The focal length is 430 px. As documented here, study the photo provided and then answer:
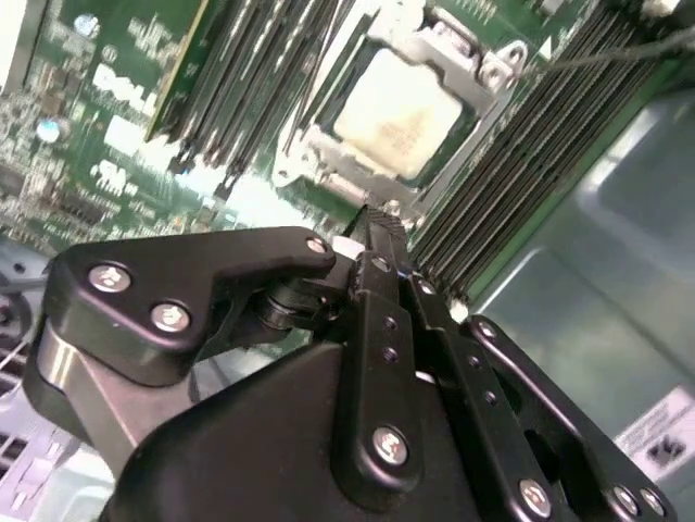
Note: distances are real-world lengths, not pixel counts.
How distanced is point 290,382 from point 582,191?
0.182 meters

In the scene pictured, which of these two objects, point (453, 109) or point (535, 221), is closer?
point (453, 109)

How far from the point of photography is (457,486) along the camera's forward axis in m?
0.073

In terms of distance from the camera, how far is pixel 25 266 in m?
0.224

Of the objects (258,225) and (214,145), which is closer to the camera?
(214,145)

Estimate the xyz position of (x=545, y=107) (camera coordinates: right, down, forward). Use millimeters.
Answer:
(87, -65, 185)

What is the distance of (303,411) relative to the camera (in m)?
0.072

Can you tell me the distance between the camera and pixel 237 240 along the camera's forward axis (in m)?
0.101

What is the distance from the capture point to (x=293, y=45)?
0.170m

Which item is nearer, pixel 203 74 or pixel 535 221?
pixel 203 74

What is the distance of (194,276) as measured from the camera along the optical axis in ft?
0.270

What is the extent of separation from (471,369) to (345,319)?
31 mm

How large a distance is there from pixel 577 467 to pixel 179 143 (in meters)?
0.174

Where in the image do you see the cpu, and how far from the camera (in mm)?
(393, 114), 178 mm

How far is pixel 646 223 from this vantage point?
0.543ft

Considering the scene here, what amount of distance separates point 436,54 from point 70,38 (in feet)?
0.474

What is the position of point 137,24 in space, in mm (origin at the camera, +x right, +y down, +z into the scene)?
(-81, -91, 166)

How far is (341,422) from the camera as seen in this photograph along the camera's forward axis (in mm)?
70
